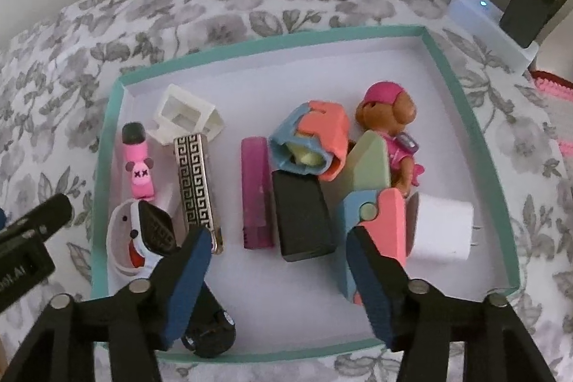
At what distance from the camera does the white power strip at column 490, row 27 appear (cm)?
About 21.9 cm from the camera.
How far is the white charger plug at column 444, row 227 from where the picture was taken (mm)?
About 150 mm from the camera.
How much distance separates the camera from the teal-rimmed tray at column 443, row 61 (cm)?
20.3 cm.
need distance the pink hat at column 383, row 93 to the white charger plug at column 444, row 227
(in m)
The distance is about 0.097 m.
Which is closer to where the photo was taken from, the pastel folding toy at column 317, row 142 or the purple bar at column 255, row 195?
The nearer one is the pastel folding toy.
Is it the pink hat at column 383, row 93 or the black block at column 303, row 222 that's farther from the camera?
The pink hat lies farther out.
